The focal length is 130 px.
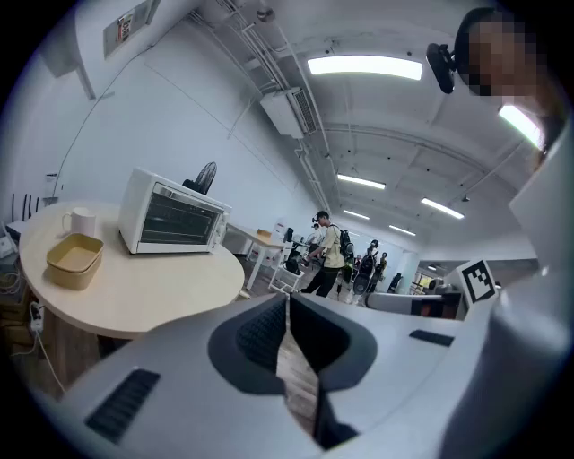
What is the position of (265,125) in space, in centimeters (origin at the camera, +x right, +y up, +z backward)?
(-42.3, 204.5, -229.0)

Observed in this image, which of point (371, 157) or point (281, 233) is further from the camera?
point (281, 233)

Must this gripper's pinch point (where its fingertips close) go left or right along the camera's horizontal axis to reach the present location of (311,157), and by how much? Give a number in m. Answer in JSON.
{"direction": "right", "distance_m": 0.654}

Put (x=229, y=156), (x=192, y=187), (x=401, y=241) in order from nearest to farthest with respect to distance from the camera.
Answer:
(x=192, y=187)
(x=229, y=156)
(x=401, y=241)

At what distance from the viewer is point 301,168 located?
13.202 feet

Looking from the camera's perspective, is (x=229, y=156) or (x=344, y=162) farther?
(x=344, y=162)

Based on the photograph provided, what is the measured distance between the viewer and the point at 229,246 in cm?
260.0

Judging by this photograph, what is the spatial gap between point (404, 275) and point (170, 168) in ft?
22.855

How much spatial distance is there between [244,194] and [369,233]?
4967 millimetres

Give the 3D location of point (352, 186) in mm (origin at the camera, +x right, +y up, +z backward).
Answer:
(2402, 1568, -4549)

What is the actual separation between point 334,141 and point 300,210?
8.489 feet

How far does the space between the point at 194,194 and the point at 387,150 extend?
140.93 inches

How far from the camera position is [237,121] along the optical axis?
1.778 metres

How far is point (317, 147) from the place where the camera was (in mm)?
3268

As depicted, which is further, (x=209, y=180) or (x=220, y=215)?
(x=209, y=180)

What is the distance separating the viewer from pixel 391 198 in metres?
3.954

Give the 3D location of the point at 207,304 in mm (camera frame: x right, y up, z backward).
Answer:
(-216, -206, -308)

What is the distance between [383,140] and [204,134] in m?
3.262

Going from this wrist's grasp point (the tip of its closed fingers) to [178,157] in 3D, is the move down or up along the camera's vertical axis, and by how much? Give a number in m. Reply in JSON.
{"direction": "up", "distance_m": 0.961}

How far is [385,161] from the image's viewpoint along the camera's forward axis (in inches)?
106.04

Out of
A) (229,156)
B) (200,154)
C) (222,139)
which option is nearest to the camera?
(200,154)

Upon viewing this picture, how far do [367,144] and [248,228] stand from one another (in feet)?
10.812

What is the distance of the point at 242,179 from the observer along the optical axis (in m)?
2.353

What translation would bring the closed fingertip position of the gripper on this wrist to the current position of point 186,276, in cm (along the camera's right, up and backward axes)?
(-33.7, -10.4, -26.2)

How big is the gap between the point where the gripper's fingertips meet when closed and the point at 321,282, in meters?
2.314

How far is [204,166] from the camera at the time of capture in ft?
5.469

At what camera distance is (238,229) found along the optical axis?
2007 millimetres
